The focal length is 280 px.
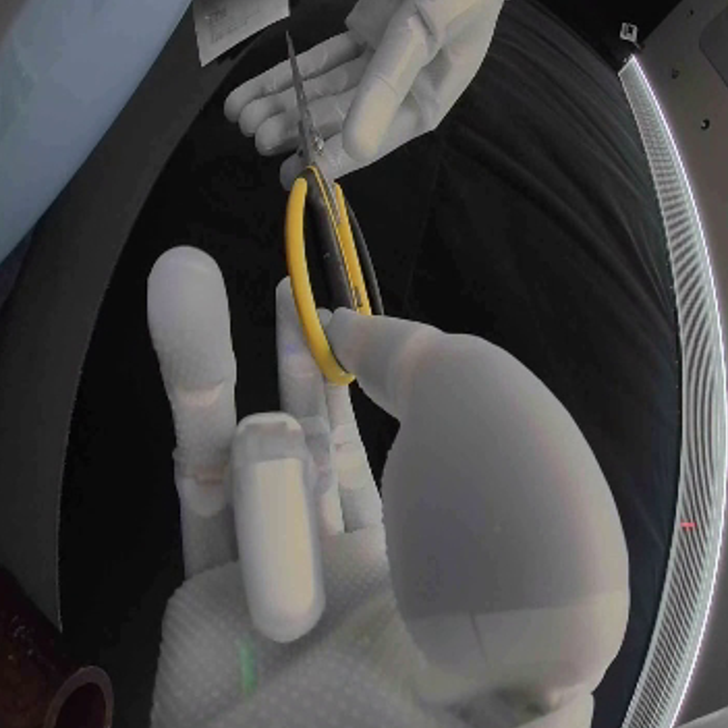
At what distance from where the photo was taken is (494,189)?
66.4cm

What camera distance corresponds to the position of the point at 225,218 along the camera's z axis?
0.54 m

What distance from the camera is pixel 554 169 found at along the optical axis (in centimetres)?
73.2

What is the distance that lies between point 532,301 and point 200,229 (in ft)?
2.61

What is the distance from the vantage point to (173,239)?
51.5 cm

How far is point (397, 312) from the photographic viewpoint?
1.871 ft

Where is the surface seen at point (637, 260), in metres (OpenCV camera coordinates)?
(1.097, -0.375, 0.765)

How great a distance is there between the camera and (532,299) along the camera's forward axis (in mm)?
633

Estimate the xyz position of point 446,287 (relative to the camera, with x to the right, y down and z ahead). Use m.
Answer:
(0.183, -0.139, 0.597)

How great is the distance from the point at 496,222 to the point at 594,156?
0.75 metres

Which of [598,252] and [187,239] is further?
[598,252]

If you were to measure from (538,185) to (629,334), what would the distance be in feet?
1.74

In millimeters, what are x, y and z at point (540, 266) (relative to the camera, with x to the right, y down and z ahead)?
(476, -225, 654)

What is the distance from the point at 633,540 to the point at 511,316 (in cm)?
80.7

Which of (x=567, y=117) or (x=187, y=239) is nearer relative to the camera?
(x=187, y=239)

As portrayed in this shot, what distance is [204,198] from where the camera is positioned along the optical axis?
53.8cm

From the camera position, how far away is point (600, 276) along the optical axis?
70.2 cm

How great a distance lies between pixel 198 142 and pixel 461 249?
682 mm

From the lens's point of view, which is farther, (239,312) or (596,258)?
(596,258)

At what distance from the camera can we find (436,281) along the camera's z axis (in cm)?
59.6

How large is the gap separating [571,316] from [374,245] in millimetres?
575
